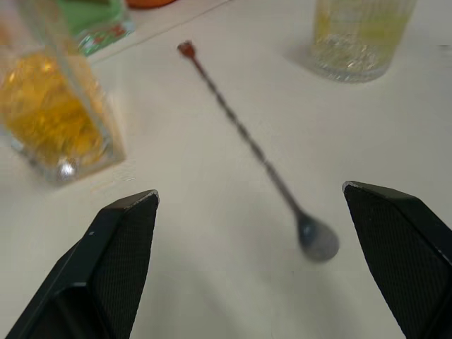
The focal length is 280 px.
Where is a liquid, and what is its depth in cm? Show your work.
Pixel: (41, 112)
Edge pixels: (13, 68), (72, 160)
Size in the image = sqrt((72 - 13)^2 + (160 - 68)^2) = 109 px
Physical size ≈ 6.1 cm
Distance = focal length * physical size / size in the image = 280 * 6.1 / 109 = 15.7 cm
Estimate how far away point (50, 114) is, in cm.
16.0
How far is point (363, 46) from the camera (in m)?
0.201
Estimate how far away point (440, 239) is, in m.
0.061
